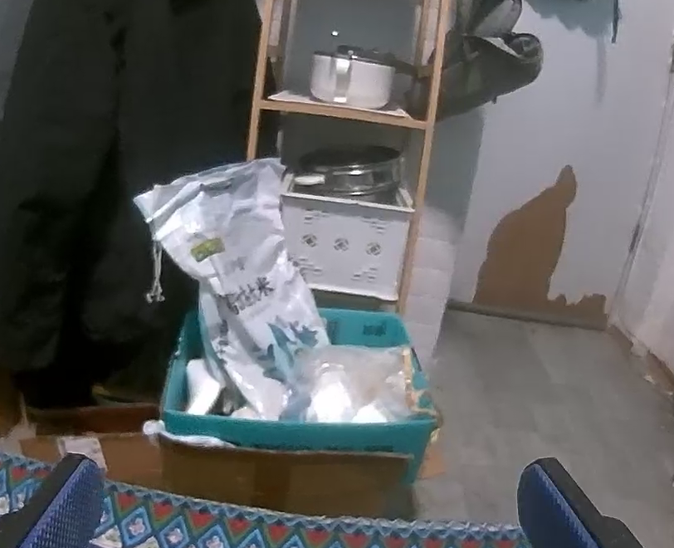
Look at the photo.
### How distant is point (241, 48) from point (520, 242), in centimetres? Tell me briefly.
As the crow flies, point (520, 242) to point (241, 48) is 119.0 cm.

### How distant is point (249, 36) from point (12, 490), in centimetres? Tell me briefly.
As the crow flies, point (12, 490) to point (249, 36) is 84.5 cm.

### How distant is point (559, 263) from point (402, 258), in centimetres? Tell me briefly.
As the crow flies, point (402, 258) to point (559, 263) is 110.2 cm.

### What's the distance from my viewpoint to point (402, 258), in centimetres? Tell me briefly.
The depth of point (402, 258) is 84.7 cm.

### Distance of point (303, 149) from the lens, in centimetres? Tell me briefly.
Measured from the camera, point (303, 149) is 104.9 cm away.

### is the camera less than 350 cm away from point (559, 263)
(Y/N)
Y.

